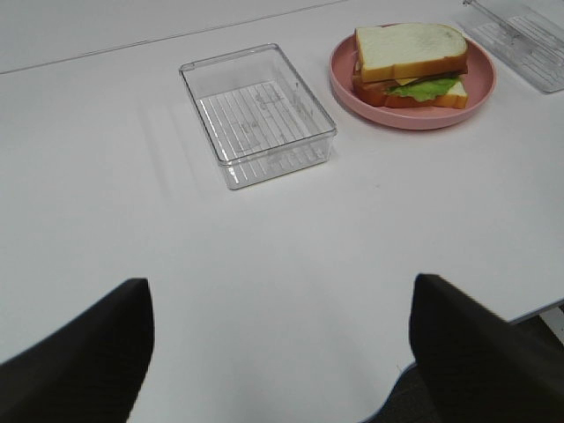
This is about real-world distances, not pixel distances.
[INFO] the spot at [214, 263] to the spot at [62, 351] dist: 33.7 cm.
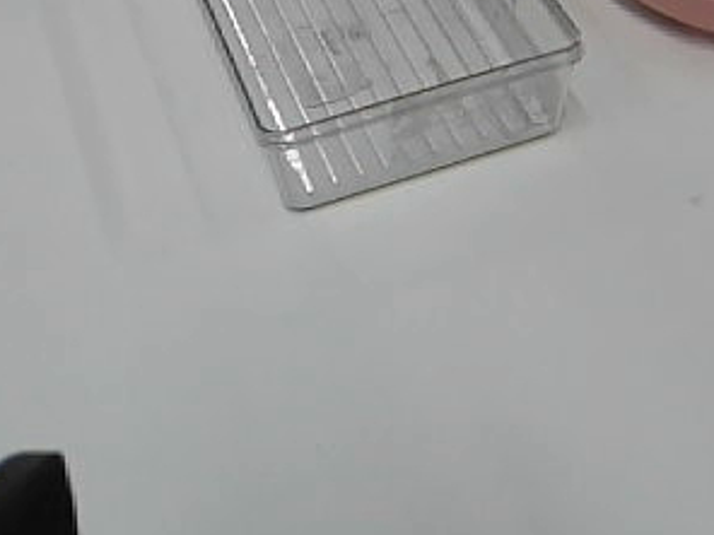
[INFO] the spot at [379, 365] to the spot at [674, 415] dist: 10.4 cm.
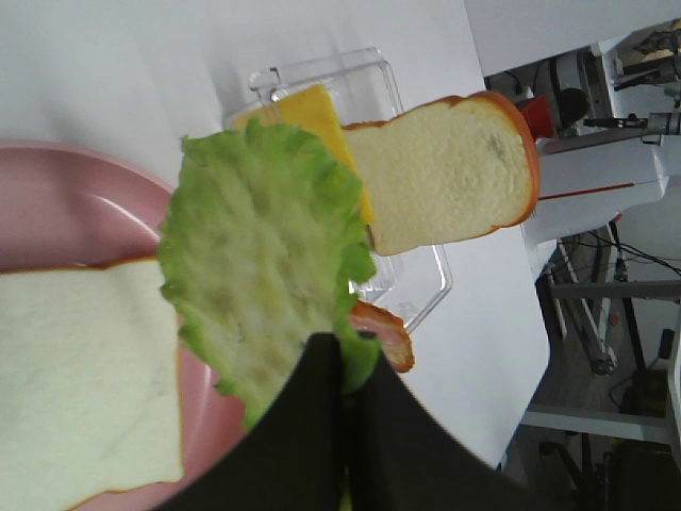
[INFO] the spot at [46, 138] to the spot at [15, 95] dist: 2.2 cm.
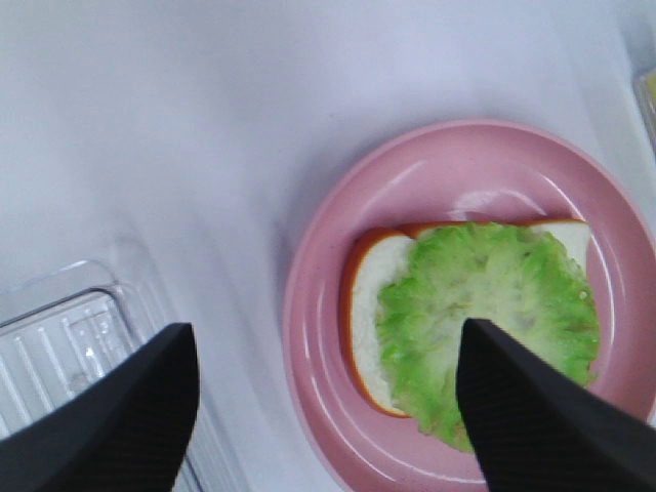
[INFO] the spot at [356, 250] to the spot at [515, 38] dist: 15.5 cm.
